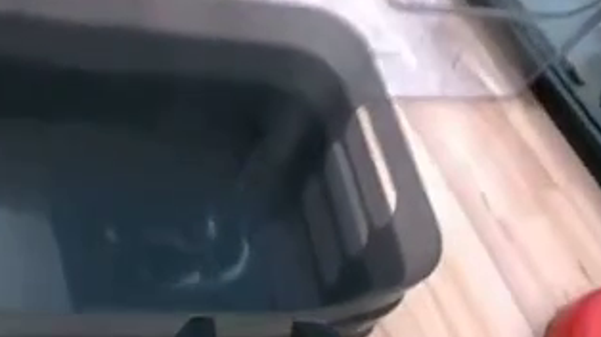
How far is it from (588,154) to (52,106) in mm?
406

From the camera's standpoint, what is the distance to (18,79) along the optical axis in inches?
10.54

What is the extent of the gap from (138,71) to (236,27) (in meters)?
0.048

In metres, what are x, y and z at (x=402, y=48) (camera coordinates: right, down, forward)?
(0.079, -0.095, 0.532)

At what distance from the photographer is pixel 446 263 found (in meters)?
0.394

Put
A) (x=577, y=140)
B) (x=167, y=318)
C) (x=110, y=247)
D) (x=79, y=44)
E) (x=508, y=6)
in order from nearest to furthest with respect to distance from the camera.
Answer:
(x=167, y=318) → (x=79, y=44) → (x=110, y=247) → (x=577, y=140) → (x=508, y=6)

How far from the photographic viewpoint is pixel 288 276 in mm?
314

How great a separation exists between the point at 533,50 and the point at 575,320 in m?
0.258

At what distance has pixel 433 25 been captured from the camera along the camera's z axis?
22.51 inches

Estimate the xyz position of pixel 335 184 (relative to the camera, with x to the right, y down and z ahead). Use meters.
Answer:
(0.015, 0.008, 0.287)

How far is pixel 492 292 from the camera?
393 millimetres

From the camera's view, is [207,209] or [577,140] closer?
[207,209]

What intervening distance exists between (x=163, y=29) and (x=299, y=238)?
0.395 ft

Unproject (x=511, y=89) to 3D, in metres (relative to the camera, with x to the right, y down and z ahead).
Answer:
(0.170, -0.063, 0.550)

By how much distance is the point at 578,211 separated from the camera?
18.74 inches

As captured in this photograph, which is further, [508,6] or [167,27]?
[508,6]

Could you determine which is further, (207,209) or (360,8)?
(360,8)

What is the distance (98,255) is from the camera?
299 mm

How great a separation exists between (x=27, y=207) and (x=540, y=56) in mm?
430

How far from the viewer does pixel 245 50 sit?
0.287m

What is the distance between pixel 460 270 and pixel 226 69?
7.83 inches

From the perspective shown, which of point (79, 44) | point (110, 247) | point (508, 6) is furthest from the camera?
point (508, 6)

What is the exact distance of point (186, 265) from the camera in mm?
311
